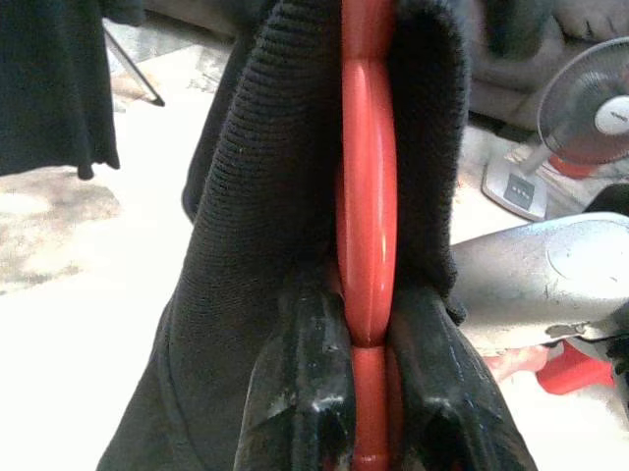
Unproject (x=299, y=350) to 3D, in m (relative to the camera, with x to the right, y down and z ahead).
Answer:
(-0.003, 0.017, 0.061)

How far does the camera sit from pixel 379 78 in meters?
0.06

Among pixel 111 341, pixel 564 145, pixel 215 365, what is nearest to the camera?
pixel 215 365

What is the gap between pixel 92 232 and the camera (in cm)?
88.3

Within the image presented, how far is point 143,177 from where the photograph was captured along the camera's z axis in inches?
39.03

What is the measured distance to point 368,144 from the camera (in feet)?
0.20

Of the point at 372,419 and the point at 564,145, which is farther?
the point at 564,145

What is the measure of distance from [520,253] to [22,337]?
853 millimetres

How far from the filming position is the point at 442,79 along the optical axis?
6.0 centimetres

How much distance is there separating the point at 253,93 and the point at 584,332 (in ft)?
0.93

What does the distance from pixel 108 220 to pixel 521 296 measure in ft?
2.92

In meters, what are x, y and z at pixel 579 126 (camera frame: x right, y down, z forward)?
(0.739, -0.318, 1.115)

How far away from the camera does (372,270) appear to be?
6.4cm

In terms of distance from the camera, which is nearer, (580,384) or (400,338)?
(400,338)

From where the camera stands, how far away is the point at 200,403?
12.8 centimetres

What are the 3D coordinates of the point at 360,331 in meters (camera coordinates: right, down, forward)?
(0.007, 0.016, 0.067)

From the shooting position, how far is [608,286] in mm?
246

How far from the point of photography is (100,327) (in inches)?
30.82

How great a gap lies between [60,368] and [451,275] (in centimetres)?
85.2

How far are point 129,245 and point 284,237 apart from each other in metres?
0.90

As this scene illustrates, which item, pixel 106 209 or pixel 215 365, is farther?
pixel 106 209

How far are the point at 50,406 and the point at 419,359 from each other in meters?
0.84

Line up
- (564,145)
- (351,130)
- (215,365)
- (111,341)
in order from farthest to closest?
1. (564,145)
2. (111,341)
3. (215,365)
4. (351,130)
